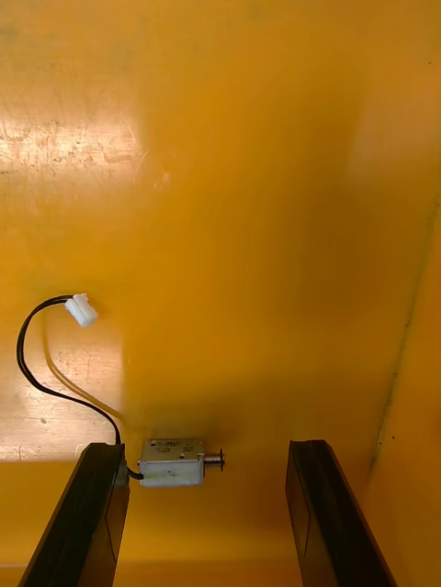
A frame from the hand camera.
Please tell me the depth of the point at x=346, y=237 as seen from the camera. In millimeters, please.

Close to 105 mm.

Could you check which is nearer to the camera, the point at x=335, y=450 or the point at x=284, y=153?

The point at x=284, y=153.

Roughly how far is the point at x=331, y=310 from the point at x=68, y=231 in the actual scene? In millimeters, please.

Just about 81 mm.

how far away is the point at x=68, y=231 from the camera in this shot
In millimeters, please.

Somewhere near 100 mm.

